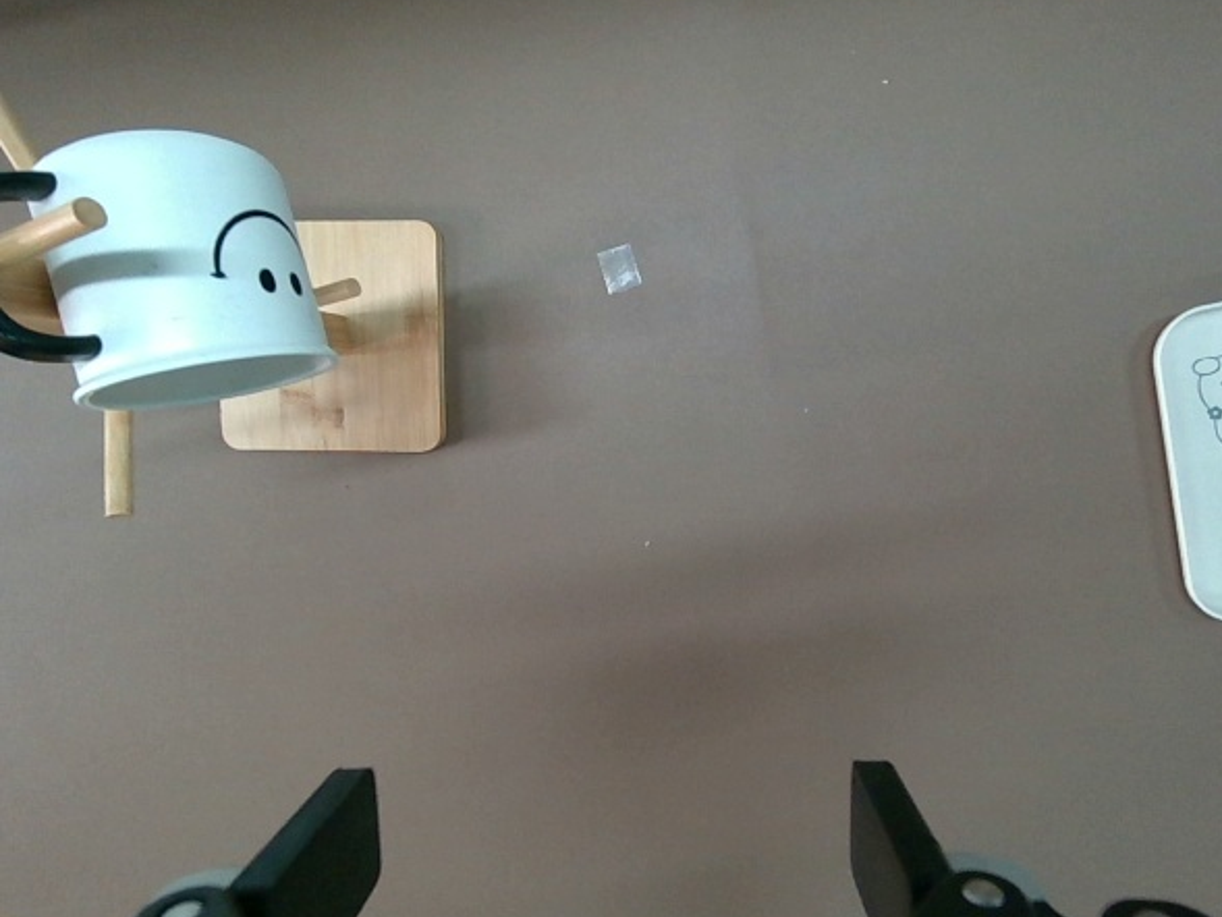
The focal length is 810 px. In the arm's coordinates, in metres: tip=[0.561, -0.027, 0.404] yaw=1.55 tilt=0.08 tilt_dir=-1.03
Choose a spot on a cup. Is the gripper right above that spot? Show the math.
Cup: at (183, 276)
Going straight down, the gripper lands at: (693, 492)
Gap right in the image ≈ -0.172 m
Gap up in the image ≈ 0.121 m
Image right, in the arm's axes = (cos(yaw), sin(yaw)) = (cos(1.55), sin(1.55)) = (0.021, 1.000)
Image up, in the arm's axes = (-sin(yaw), cos(yaw)) = (-1.000, 0.021)
Move = gap right * image right + gap up * image up = -0.172 * (0.021, 1.000) + 0.121 * (-1.000, 0.021) = (-0.125, -0.169) m
Goal = tip + move = (0.561, -0.027) + (-0.125, -0.169) = (0.436, -0.196) m
Distance to move = sqrt((-0.125)^2 + (-0.169)^2) = 0.210 m
Lined up (within 0.02 m)? 0.210 >= 0.02, so no
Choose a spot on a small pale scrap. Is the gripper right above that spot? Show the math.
Small pale scrap: at (619, 272)
Going straight down, the gripper lands at: (693, 492)
Gap right in the image ≈ -0.049 m
Gap up in the image ≈ 0.155 m
Image right, in the arm's axes = (cos(yaw), sin(yaw)) = (cos(1.55), sin(1.55)) = (0.021, 1.000)
Image up, in the arm's axes = (-sin(yaw), cos(yaw)) = (-1.000, 0.021)
Move = gap right * image right + gap up * image up = -0.049 * (0.021, 1.000) + 0.155 * (-1.000, 0.021) = (-0.156, -0.046) m
Goal = tip + move = (0.561, -0.027) + (-0.156, -0.046) = (0.405, -0.073) m
Distance to move = sqrt((-0.156)^2 + (-0.046)^2) = 0.163 m
Lined up (within 0.02 m)? 0.163 >= 0.02, so no
